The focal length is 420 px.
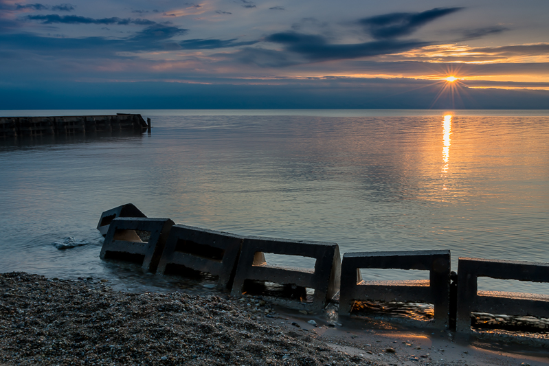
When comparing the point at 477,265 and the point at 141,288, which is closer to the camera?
the point at 477,265

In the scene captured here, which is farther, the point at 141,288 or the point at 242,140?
the point at 242,140

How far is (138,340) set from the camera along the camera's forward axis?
12.7 feet

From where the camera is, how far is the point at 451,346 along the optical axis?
4594mm

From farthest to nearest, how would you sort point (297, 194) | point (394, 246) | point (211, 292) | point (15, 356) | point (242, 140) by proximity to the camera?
1. point (242, 140)
2. point (297, 194)
3. point (394, 246)
4. point (211, 292)
5. point (15, 356)

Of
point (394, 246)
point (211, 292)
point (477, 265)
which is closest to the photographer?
point (477, 265)

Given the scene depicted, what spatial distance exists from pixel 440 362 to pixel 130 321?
3129 mm

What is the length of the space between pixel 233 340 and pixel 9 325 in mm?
2245

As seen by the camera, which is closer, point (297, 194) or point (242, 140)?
point (297, 194)

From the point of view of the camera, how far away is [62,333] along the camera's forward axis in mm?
4055

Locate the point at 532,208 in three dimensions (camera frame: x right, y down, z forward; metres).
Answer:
(6.96, 0.69, 11.48)

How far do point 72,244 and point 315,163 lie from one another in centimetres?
1532

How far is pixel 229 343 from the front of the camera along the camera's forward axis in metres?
4.00

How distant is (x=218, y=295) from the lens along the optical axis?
5977 mm

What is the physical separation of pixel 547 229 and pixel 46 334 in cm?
983

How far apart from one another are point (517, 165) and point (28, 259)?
67.8 ft

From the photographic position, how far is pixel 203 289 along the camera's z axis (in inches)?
247

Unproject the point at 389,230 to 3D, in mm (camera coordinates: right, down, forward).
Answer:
(2604, 1069, 9586)

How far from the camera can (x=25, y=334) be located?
4039 mm

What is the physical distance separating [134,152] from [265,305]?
2618 centimetres

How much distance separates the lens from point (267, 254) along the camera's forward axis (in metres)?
8.12

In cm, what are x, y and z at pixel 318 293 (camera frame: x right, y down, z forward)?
(57, 144, 555)

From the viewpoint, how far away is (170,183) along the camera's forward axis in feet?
53.9
